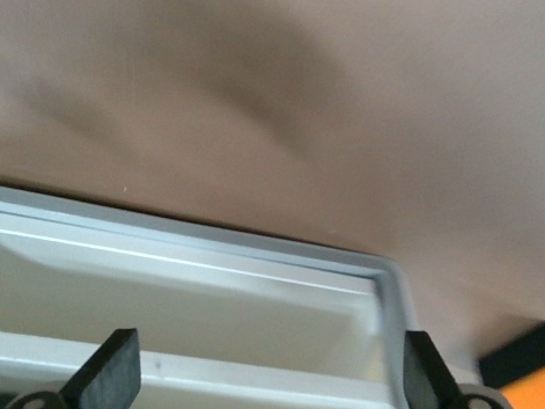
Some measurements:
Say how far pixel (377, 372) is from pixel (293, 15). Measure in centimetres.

19.4 centimetres.

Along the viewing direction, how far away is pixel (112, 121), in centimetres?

23.3 centimetres.

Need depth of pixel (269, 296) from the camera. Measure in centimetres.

29.0 centimetres.

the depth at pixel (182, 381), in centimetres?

21.8 centimetres.

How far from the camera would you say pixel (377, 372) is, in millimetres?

254 millimetres.

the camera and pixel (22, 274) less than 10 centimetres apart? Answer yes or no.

No.

